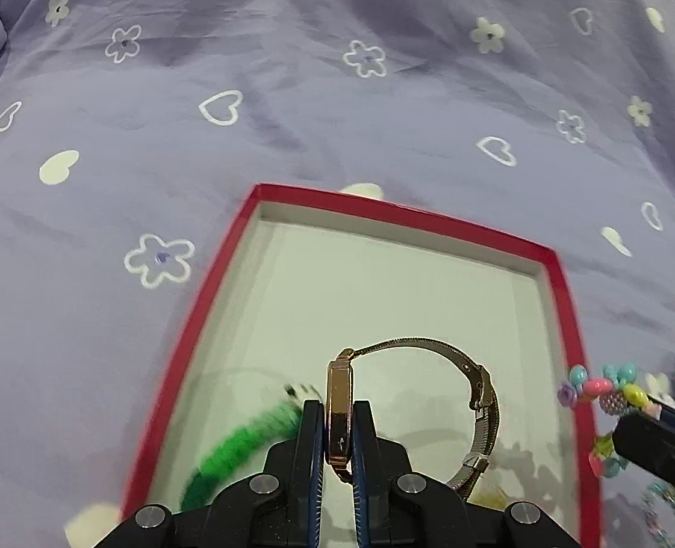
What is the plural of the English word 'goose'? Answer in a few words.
Geese
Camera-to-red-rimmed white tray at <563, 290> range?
21.3 cm
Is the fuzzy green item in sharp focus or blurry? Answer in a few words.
Somewhat blurry
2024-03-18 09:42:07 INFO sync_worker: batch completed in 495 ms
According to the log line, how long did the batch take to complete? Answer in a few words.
495 ms
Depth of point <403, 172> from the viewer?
27.8 cm
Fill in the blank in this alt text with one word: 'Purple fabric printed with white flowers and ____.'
Hearts
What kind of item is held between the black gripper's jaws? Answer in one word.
Watch
